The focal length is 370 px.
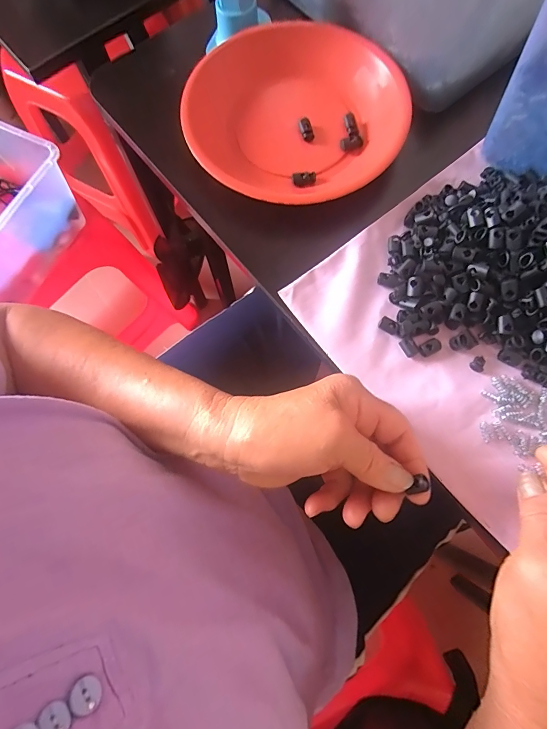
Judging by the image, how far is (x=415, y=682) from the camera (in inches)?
18.48

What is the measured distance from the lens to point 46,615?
15.3 centimetres

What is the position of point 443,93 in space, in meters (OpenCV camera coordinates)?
(0.152, -0.242, 0.330)

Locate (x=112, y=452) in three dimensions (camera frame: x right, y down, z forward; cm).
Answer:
(-10.1, 5.5, 23.1)

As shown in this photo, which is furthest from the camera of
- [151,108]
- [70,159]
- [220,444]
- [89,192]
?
[70,159]

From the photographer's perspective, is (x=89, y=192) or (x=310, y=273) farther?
(x=89, y=192)

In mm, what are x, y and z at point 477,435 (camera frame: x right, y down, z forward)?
(148, 52, 268)

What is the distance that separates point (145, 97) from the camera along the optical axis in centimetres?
38.0

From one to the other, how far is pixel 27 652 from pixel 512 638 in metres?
0.23

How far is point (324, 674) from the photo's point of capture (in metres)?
0.34

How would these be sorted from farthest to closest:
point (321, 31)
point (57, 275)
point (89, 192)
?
point (89, 192) → point (57, 275) → point (321, 31)

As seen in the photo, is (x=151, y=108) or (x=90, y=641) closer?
(x=90, y=641)

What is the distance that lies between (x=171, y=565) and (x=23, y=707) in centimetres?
7.8

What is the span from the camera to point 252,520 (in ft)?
0.95

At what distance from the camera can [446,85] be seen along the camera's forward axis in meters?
0.32

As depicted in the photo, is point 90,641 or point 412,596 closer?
point 90,641

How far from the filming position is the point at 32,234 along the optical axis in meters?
0.61

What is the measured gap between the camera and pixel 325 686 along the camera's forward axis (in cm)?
33.9

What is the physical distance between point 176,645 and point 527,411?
26.8cm

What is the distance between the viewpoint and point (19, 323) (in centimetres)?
28.3

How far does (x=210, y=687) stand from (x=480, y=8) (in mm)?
455

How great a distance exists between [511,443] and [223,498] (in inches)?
8.36

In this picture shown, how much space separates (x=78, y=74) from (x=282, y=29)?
61.2cm
